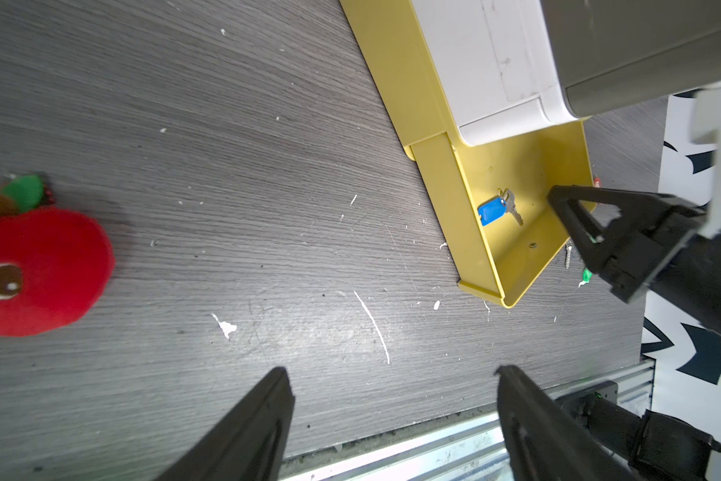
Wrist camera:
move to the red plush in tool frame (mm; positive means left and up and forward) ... (152, 9, 43)
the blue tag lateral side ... right
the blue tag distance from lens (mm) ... 314
